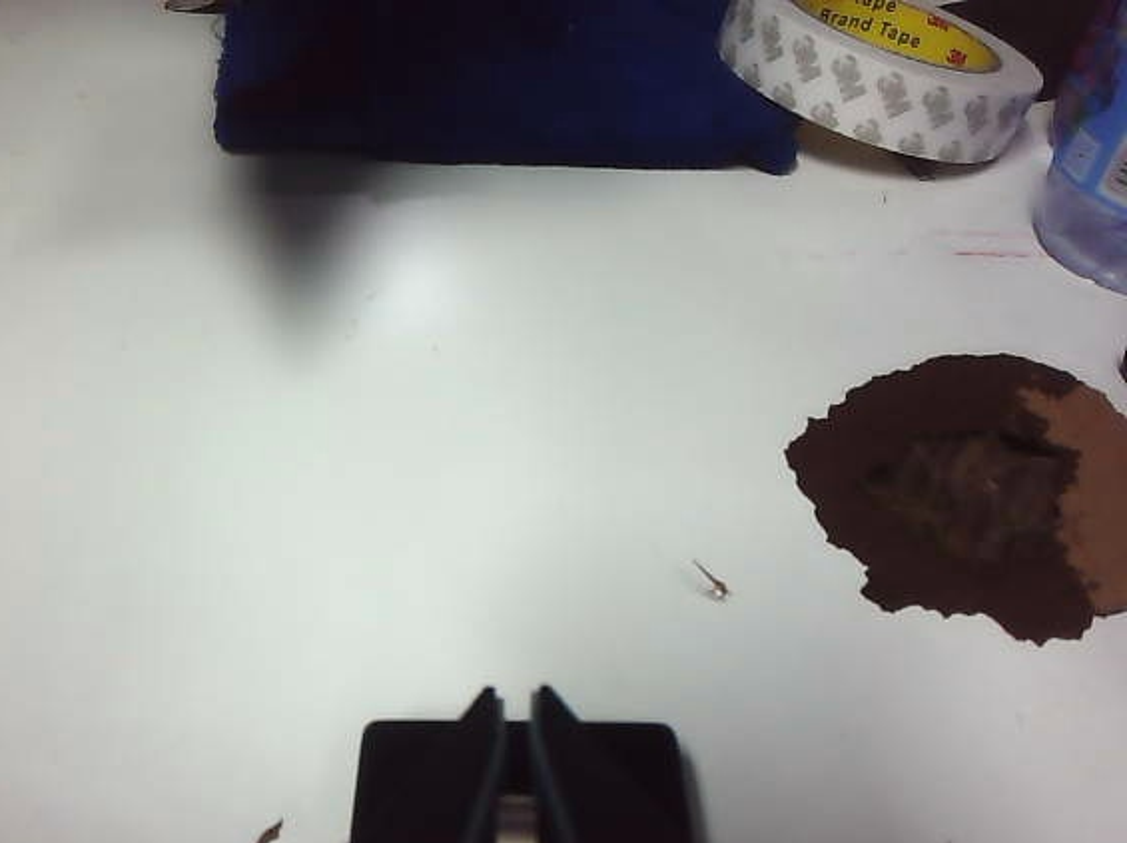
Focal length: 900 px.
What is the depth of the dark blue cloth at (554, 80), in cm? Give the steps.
True span ≈ 18.9 cm
Opposite edges: (220, 70), (745, 86)
Span in pixels = √((745 − 220)² + (86 − 70)²) = 525 px
Depth = focal length × true span / span in pixels = 900 × 18.9 / 525 = 32.4 cm
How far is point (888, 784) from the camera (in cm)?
16.0
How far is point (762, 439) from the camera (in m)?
0.216
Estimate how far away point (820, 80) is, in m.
0.298
